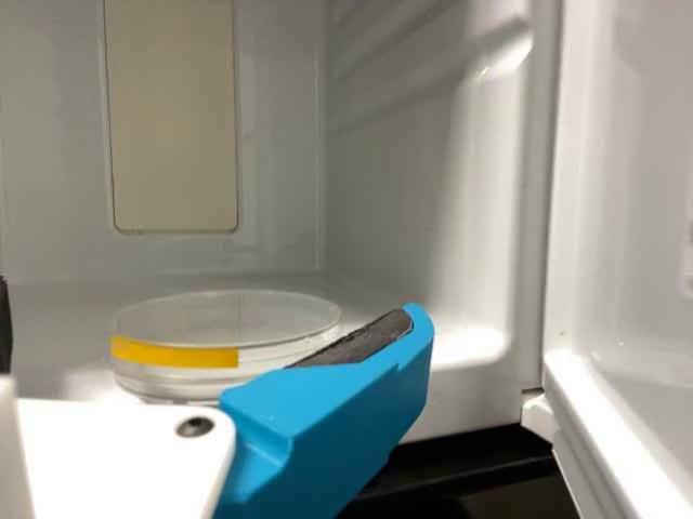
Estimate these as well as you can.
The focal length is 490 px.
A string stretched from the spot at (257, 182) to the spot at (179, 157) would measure 6.3 centimeters.
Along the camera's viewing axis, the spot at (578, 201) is 19.0 centimeters out.
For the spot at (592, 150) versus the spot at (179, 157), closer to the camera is the spot at (592, 150).
